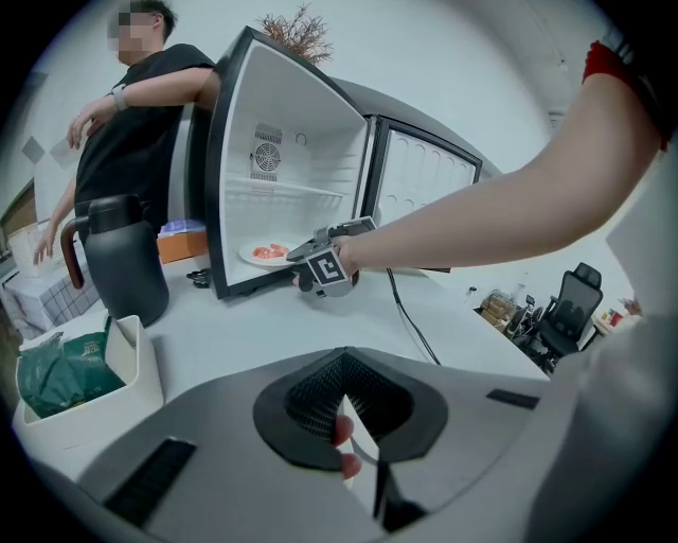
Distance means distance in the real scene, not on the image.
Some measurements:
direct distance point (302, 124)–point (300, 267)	47 cm
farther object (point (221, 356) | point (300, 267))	point (300, 267)
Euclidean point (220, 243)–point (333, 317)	24 cm
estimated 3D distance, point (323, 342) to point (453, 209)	26 cm
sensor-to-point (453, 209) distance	14 cm
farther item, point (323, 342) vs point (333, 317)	point (333, 317)
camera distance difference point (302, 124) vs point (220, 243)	18 cm
